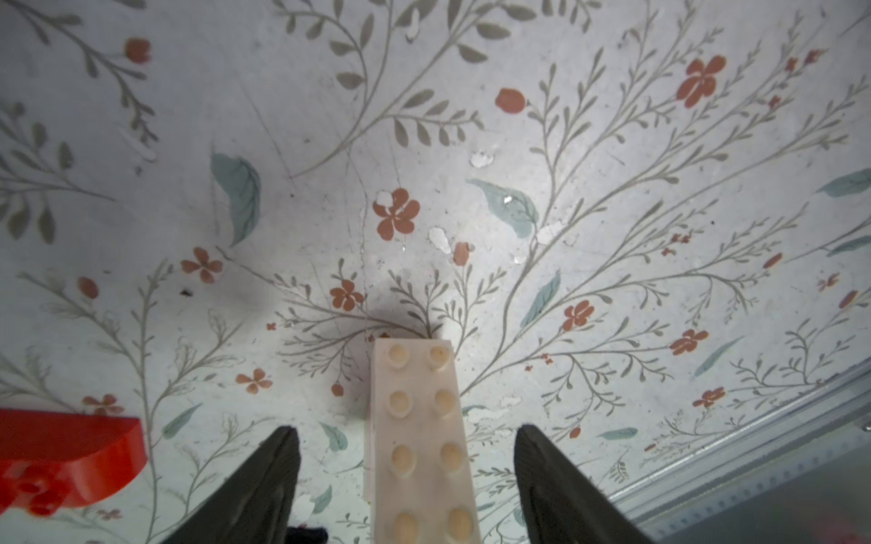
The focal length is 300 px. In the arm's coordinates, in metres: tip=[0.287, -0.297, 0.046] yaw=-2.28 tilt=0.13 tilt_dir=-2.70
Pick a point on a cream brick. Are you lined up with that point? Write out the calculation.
Cream brick: pixel (418, 438)
Spot straight below the gripper: (415, 442)
Error right in the picture ≈ 0.002 m
Error up in the picture ≈ -0.004 m
Picture right, in the arm's axes = (cos(yaw), sin(yaw)) = (cos(-2.28), sin(-2.28)) = (-0.651, -0.759)
Picture up, in the arm's axes = (-sin(yaw), cos(yaw)) = (0.759, -0.651)
Move = error right * picture right + error up * picture up = 0.002 * (-0.651, -0.759) + (-0.004) * (0.759, -0.651) = (-0.004, 0.001) m
Target = tip + move = (0.287, -0.297) + (-0.004, 0.001) = (0.283, -0.296) m
Distance to move = sqrt((-0.004)^2 + 0.001^2) = 0.004 m
Lined up (within 0.02 m)? 0.004 < 0.02, so yes
